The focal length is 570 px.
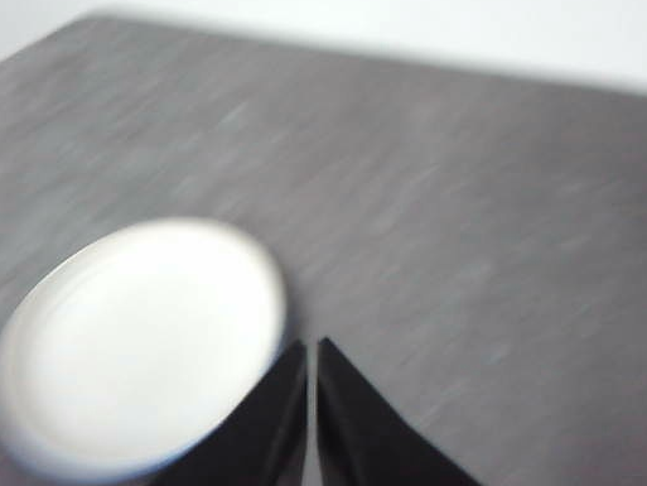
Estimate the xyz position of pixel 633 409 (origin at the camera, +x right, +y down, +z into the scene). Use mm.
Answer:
(204, 109, 386)

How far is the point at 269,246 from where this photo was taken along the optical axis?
1.706 ft

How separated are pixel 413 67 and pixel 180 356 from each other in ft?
1.603

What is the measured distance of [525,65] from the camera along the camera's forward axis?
0.696 metres

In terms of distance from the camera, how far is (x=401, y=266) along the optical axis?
0.492 meters

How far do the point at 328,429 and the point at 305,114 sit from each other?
0.608m

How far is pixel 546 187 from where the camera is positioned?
0.553m

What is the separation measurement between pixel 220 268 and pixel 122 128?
11.81 inches

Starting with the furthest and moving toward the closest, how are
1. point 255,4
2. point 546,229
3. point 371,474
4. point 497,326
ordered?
point 255,4 > point 546,229 > point 497,326 > point 371,474

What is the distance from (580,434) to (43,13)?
1.048 m

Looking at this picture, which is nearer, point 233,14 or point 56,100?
point 56,100

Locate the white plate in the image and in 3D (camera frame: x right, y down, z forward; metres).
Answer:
[141, 345], at (-0.140, 0.079, 0.440)

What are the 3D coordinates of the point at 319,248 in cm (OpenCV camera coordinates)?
(-0.3, 0.5, 51.4)

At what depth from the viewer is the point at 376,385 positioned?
1.344ft

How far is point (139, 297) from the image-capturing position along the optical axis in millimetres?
472

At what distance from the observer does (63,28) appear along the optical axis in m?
0.902

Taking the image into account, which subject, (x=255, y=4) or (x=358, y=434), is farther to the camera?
(x=255, y=4)

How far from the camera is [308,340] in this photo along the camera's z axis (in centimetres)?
44.3
